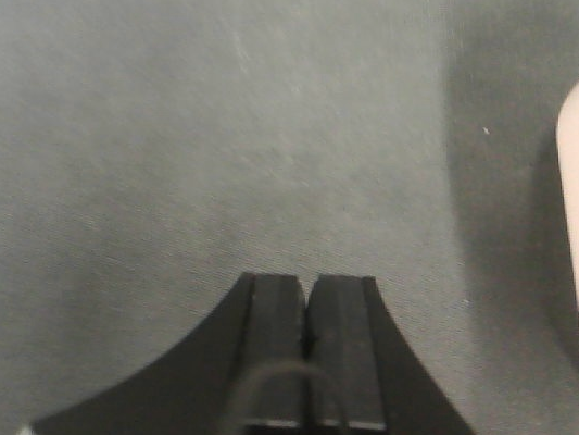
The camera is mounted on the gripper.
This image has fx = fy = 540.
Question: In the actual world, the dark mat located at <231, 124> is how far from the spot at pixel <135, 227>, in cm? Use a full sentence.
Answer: As the crow flies, the dark mat located at <231, 124> to the spot at pixel <135, 227> is 8.6 cm.

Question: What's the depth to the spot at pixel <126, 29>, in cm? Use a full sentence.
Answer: The distance from the camera to the spot at pixel <126, 29> is 36.2 cm.

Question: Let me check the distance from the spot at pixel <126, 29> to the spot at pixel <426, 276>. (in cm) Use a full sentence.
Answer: The estimated distance from the spot at pixel <426, 276> to the spot at pixel <126, 29> is 25.4 cm.

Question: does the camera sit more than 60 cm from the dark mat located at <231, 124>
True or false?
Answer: False

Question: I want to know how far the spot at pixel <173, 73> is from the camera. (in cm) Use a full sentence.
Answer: The estimated depth of the spot at pixel <173, 73> from the camera is 34.9 cm.

